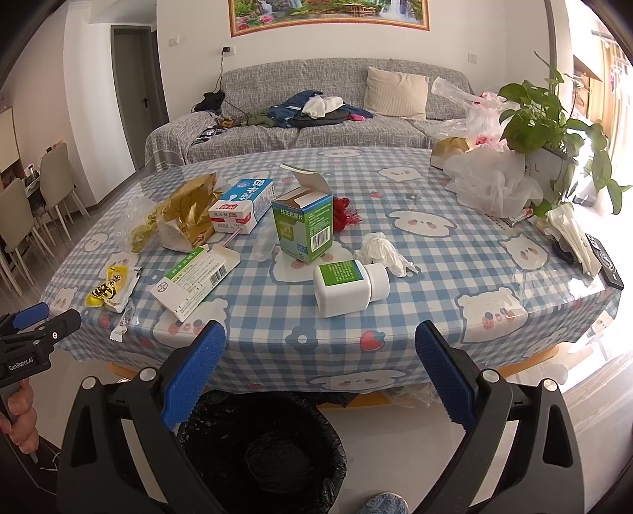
The green-and-white medicine box seen at (305, 225) closer than the white bottle seen at (348, 287)? Reply YES or NO.
Answer: NO
distance from camera to the black-lined bin seen at (261, 451) in millimetres?
Answer: The distance between the lens and the black-lined bin seen at (261, 451) is 443 millimetres.
What's the length of the vector from the green-and-white medicine box seen at (305, 225) to the black-lined bin seen at (261, 451) in millimetres?
Answer: In the real scene, the green-and-white medicine box seen at (305, 225) and the black-lined bin seen at (261, 451) are separated by 555 millimetres, point to point.
If you stretched a string from the tablecloth seen at (435, 245) straight to the white bottle seen at (348, 287), how long would it be in millimetres?
Answer: distance from the tablecloth seen at (435, 245) to the white bottle seen at (348, 287) is roughly 171 millimetres
Please compute the straight-line distance between the spot at (509, 153) and the spot at (424, 61). Use millimetres.
Answer: The segment joining the spot at (509, 153) and the spot at (424, 61) has a length of 1672 millimetres.
I'm trying to tell which is farther from the camera, the tablecloth seen at (435, 245) or the spot at (386, 59).
Answer: Checking the tablecloth seen at (435, 245) against the spot at (386, 59), the farther from the camera turns out to be the spot at (386, 59).
